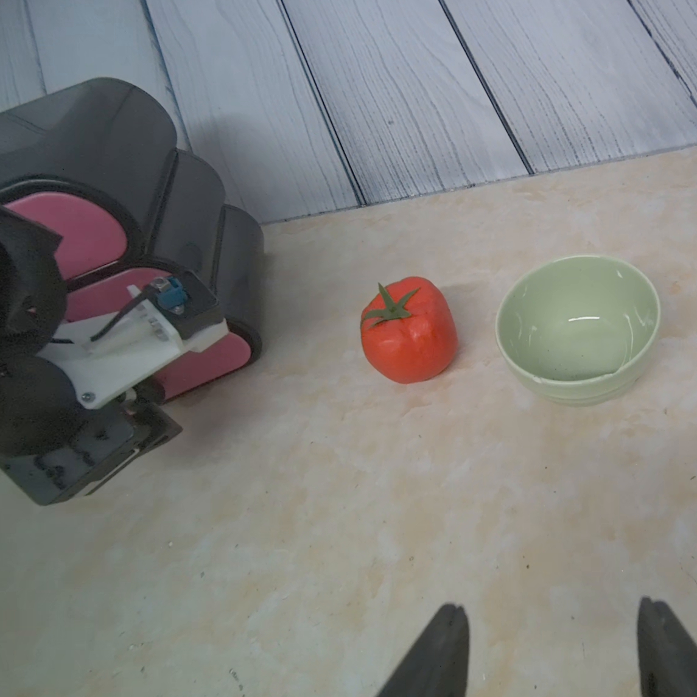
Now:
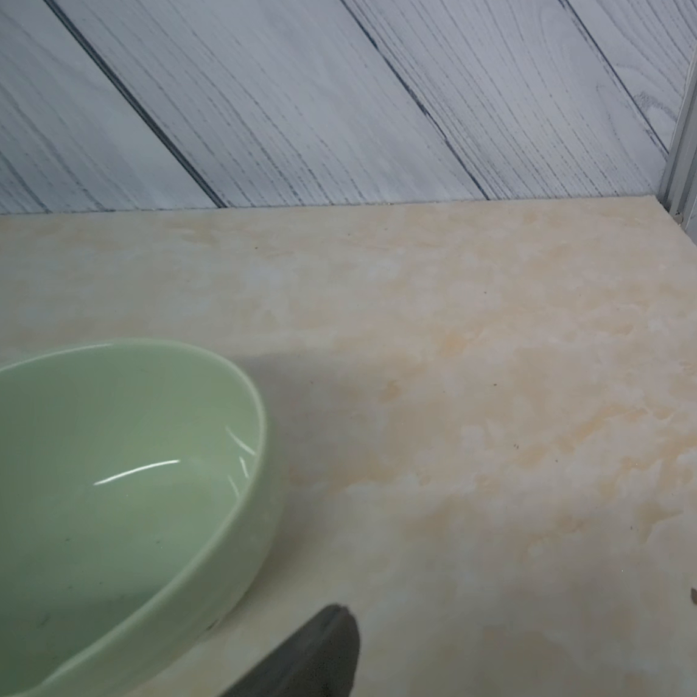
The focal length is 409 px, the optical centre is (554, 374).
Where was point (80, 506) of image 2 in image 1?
[555, 334]
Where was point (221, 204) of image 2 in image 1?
[531, 171]
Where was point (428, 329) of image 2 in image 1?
[691, 247]
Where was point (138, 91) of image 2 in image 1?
[502, 104]
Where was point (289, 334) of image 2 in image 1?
[606, 254]
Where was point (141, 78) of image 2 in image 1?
[505, 95]
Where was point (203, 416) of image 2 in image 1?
[605, 293]
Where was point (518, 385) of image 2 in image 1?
out of view
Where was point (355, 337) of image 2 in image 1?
[645, 255]
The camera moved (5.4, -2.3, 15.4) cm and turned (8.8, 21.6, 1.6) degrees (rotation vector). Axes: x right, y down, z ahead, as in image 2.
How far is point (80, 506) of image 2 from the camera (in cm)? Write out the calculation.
Match in image 1: (555, 334)
Lens distortion: small, but non-square pixels can throw off triangulation
Depth by eye ≈ 14.8 cm
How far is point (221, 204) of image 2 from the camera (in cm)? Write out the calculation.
Match in image 1: (531, 171)
Lens distortion: small, but non-square pixels can throw off triangulation
Depth by eye ≈ 34.6 cm
